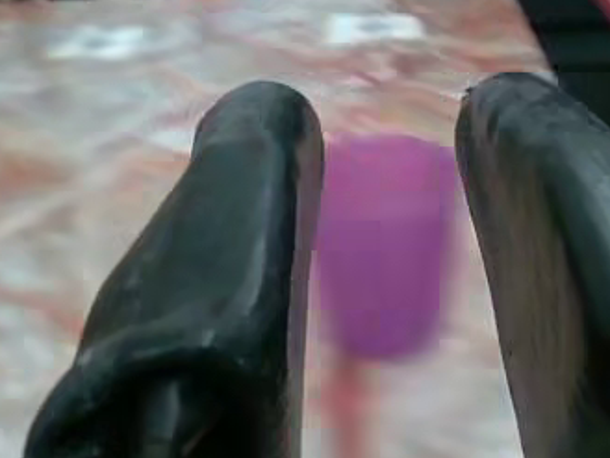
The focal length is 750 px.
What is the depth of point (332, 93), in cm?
60.4
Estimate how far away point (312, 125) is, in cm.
9.5
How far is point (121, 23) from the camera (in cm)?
84.5
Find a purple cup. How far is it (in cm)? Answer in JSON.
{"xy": [377, 280], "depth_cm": 28.6}
